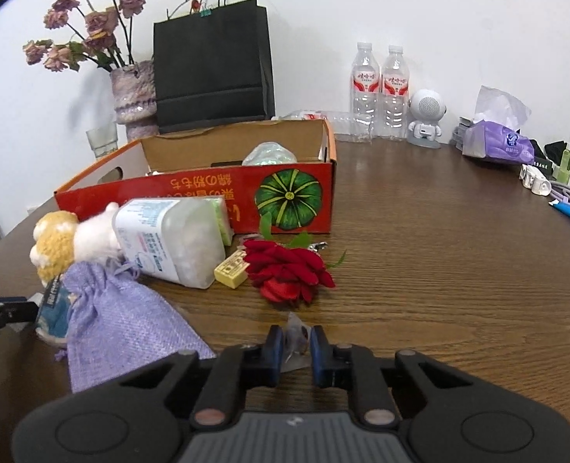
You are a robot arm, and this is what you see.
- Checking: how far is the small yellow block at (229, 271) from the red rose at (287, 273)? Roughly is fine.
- 62 millimetres.
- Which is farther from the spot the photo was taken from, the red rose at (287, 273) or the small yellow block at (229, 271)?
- The small yellow block.
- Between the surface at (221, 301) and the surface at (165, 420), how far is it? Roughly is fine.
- 164 millimetres.
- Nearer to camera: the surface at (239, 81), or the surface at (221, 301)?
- The surface at (221, 301).
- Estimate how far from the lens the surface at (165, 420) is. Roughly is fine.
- 48 millimetres.
